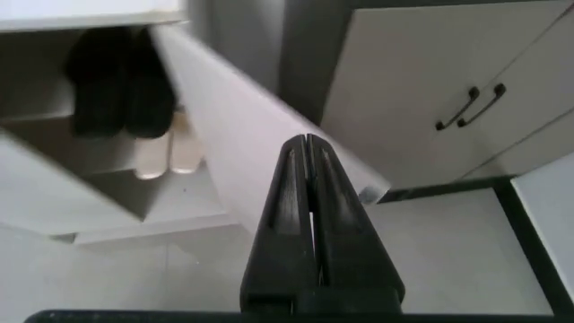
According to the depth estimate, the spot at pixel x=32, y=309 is 838 millimeters from the camera.
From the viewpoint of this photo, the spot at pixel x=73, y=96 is 477 millimeters away.
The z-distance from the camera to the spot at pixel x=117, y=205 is 746 millimeters.
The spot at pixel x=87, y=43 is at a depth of 502 millimeters.
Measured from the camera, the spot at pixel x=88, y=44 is 501 millimeters away.
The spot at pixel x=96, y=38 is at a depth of 505 millimeters.
